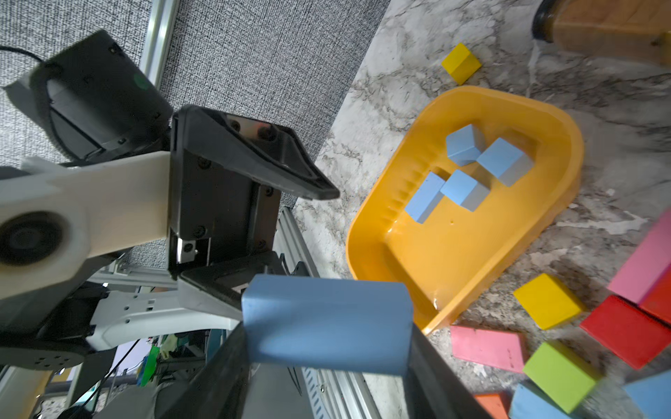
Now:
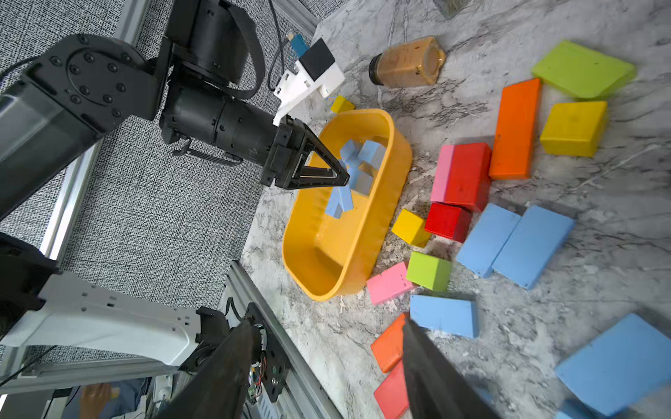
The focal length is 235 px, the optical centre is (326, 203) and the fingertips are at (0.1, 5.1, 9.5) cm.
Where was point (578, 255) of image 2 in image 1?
out of view
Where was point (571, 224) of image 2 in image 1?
out of view
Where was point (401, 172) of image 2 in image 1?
[555, 212]
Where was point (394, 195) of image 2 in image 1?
[530, 240]
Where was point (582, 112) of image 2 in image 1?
out of view
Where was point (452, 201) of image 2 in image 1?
[653, 311]
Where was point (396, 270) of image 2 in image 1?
[503, 341]
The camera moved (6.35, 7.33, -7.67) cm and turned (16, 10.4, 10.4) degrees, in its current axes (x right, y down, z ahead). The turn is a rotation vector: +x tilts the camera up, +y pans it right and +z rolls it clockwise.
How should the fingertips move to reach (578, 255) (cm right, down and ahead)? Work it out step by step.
Match in image 1: out of view, so can't triangulate
Estimated depth ≈ 18.2 cm
Right of the camera ≈ 19.6 cm
Down from the camera ≈ 3.8 cm
Offset = (right, down, depth) - fingertips = (19.6, 3.8, 18.2) - (0.1, 5.1, 9.5) = (19.5, -1.3, 8.7) cm
Between the fingers? no
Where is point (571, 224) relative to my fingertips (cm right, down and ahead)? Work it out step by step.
Match in image 1: out of view, so can't triangulate
Estimated depth ≈ 18.1 cm
Right of the camera ≈ 19.0 cm
Down from the camera ≈ 1.5 cm
Offset = (right, down, depth) - fingertips = (19.0, 1.5, 18.1) - (0.1, 5.1, 9.5) = (18.9, -3.6, 8.6) cm
Between the fingers? no
